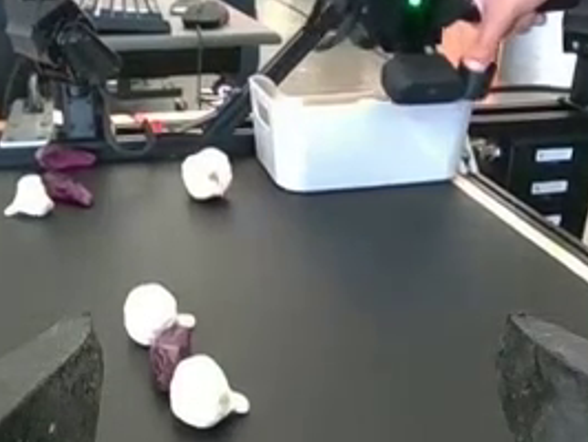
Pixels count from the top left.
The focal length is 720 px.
Prompt: Quick check: width of the white garlic bulb located at (204, 398)?
Options: 3 cm | 2 cm
Response: 3 cm

Prompt: What depth would a depth sensor at the camera report for the white garlic bulb located at (204, 398)?
Options: 19 cm | 11 cm | 35 cm
Response: 35 cm

